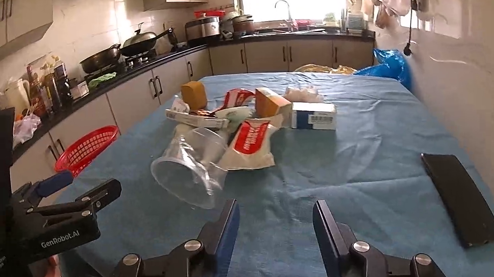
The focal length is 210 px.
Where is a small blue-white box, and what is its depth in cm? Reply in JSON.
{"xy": [309, 115], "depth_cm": 35.1}
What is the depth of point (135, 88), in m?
1.030
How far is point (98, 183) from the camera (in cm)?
26.0
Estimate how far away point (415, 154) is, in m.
0.281
